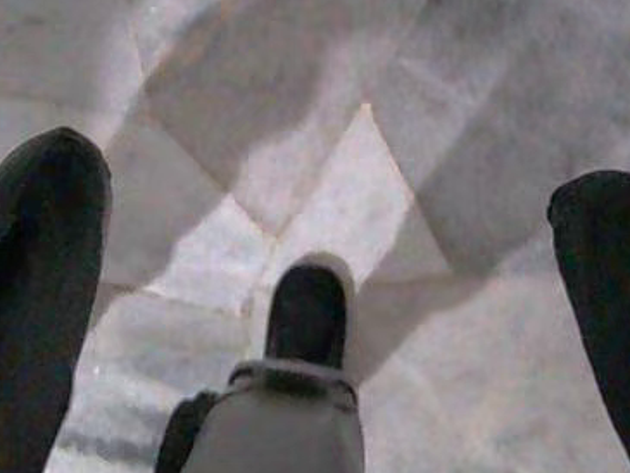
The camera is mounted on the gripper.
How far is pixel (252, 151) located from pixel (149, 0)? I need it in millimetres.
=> The distance separating pixel (252, 151) and pixel (149, 0) is roughly 164 millimetres.
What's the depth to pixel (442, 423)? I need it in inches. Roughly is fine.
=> The z-distance from the camera to pixel (442, 423) is 25 inches.
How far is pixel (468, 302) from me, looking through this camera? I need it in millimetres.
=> From the lens, pixel (468, 302) is about 630 millimetres away.
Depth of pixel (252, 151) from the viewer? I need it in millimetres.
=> From where the picture was taken, pixel (252, 151) is about 615 millimetres away.
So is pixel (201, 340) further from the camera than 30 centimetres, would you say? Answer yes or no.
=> Yes
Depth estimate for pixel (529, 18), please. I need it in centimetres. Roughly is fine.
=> Pixel (529, 18) appears at a camera distance of 61 centimetres.
